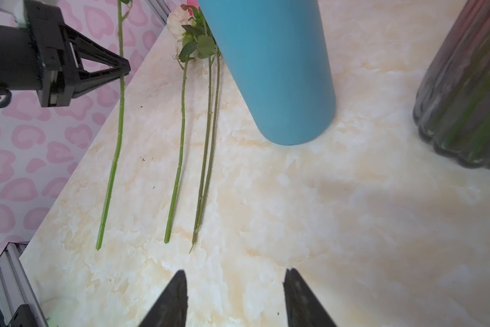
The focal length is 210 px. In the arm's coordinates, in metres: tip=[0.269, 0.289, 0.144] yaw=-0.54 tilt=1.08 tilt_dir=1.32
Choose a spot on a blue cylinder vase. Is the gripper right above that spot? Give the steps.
Blue cylinder vase: pixel (260, 9)
Spot straight below the gripper: (300, 288)
Offset right in the picture ≈ 0.033 m (as if seen from straight overhead; perspective puts the point's pixel left of the landing spot)
Offset up in the picture ≈ 0.145 m
Picture right, in the arm's axes = (cos(yaw), sin(yaw)) = (cos(-0.54), sin(-0.54)) = (0.858, -0.514)
Picture up, in the arm's axes = (-sin(yaw), cos(yaw)) = (0.514, 0.858)
Move = offset right · picture right + offset up · picture up = 0.033 · (0.858, -0.514) + 0.145 · (0.514, 0.858) = (0.103, 0.107) m
New position = tip + move = (0.269, 0.289) + (0.103, 0.107) = (0.372, 0.396) m
Length of the move = √(0.103² + 0.107²) = 0.149 m
Lined up (within 0.02 m)? 0.149 ≥ 0.02, so no
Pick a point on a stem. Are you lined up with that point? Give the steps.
Stem: pixel (176, 184)
Spot straight below the gripper: (300, 288)
Offset right in the picture ≈ -0.165 m
Offset up in the picture ≈ 0.133 m
Picture right, in the arm's axes = (cos(yaw), sin(yaw)) = (cos(-0.54), sin(-0.54)) = (0.858, -0.514)
Picture up, in the arm's axes = (-sin(yaw), cos(yaw)) = (0.514, 0.858)
Move = offset right · picture right + offset up · picture up = -0.165 · (0.858, -0.514) + 0.133 · (0.514, 0.858) = (-0.073, 0.199) m
New position = tip + move = (0.269, 0.289) + (-0.073, 0.199) = (0.196, 0.488) m
Length of the move = √((-0.073)² + 0.199²) = 0.212 m
Lined up (within 0.02 m)? 0.212 ≥ 0.02, so no
